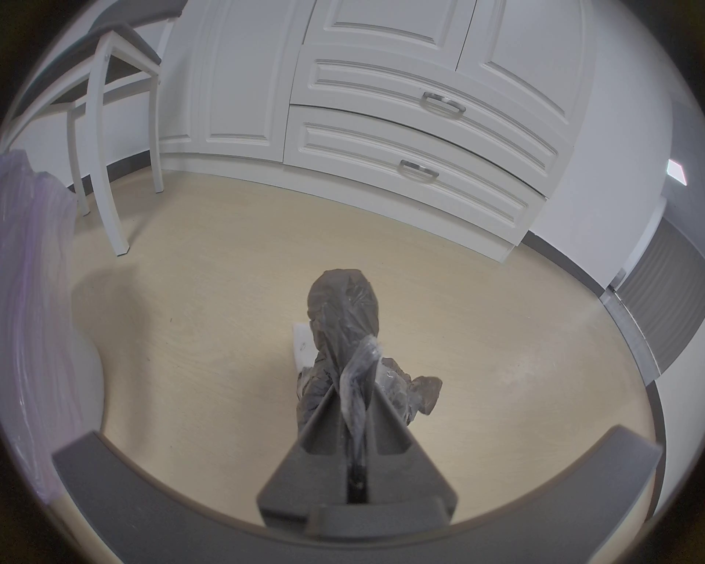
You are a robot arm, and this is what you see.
Check if the point at (418, 351) is closer to camera than the point at (504, 317). Reply YES or NO. YES
Order the point at (430, 442) and the point at (223, 137) by distance to the camera: which is closest? point at (430, 442)
What's the as-the-crow-flies distance from the point at (418, 351) to the point at (223, 137) (cm)? Number only. 84.4
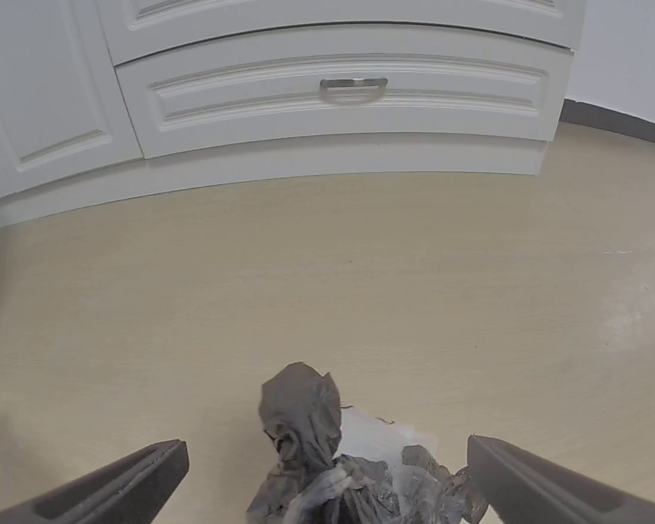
Check if the point at (503, 38) is closer to camera than the point at (357, 292). Reply YES or NO. NO
Order the point at (546, 184) and the point at (567, 261) by distance to the camera: which is closest? point at (567, 261)
What's the as-the-crow-flies distance from the point at (503, 38) to the point at (69, 142) (cm)? Number only. 81.9
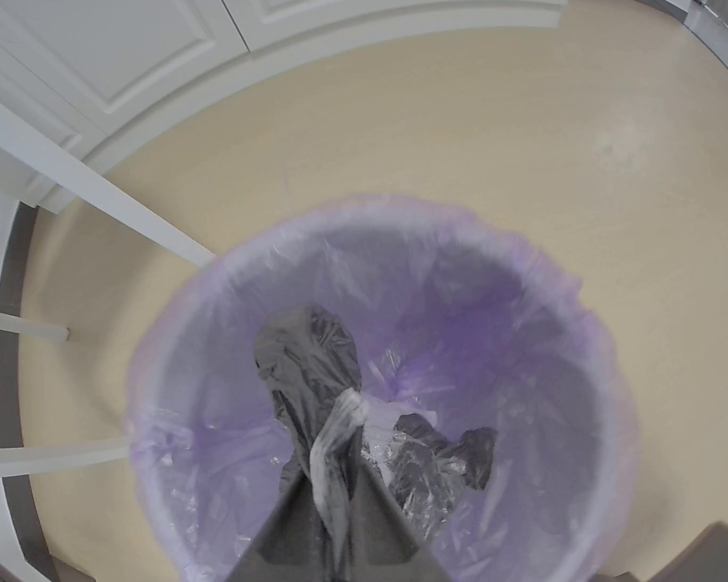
Check if the point at (232, 144) is closer to camera than the point at (254, 221). Reply YES or NO. NO
Order the point at (313, 186) and the point at (339, 79) by distance to the camera: which is closest? point at (313, 186)
What's the as-the-crow-flies distance from the point at (119, 236) to the point at (232, 144) (cm)? Number only. 32.4
